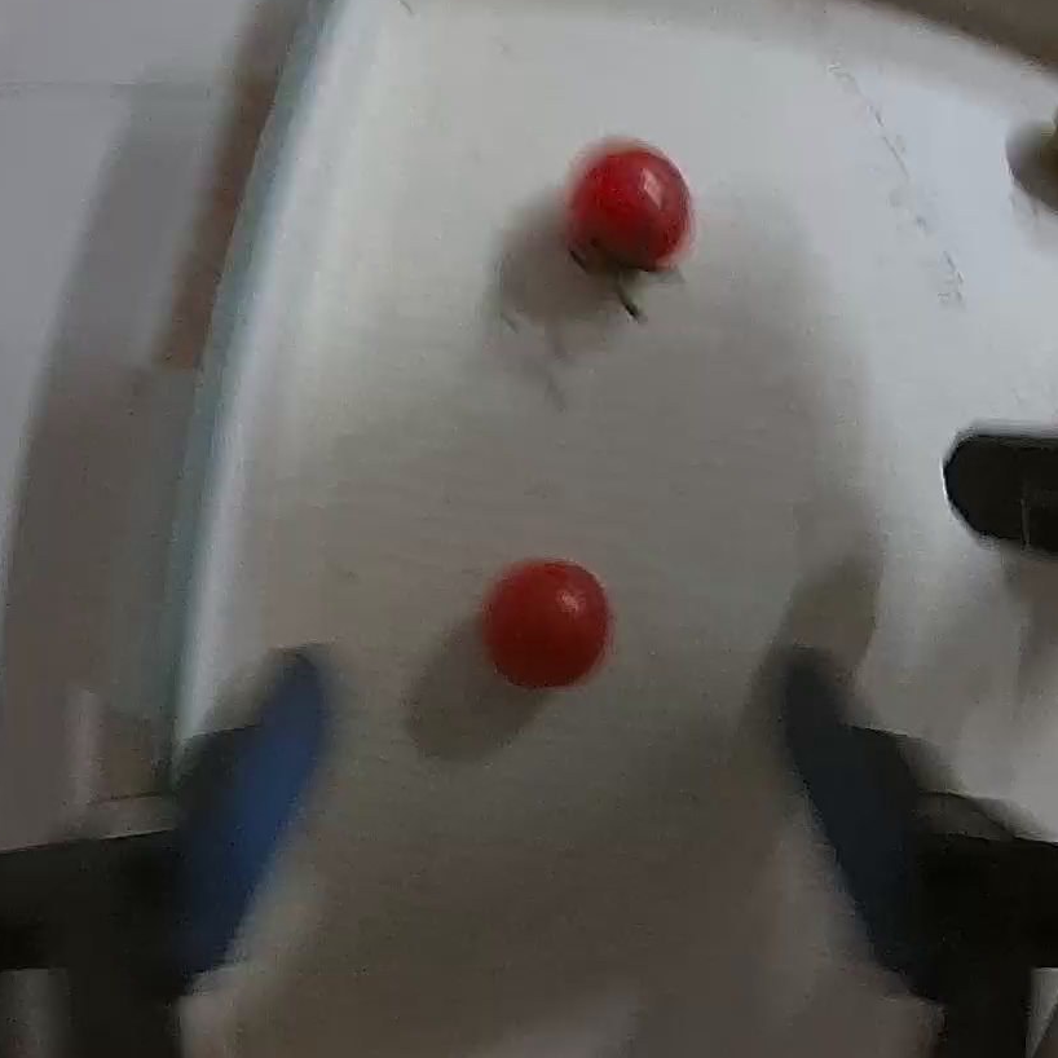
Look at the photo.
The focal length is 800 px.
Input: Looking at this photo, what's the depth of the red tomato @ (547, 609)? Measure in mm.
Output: 114mm.
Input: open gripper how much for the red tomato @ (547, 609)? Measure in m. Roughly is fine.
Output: 0.02m.
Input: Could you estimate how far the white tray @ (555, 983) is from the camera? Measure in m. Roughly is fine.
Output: 0.12m.
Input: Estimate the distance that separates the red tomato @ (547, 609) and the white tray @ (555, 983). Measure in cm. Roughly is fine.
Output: 8cm.
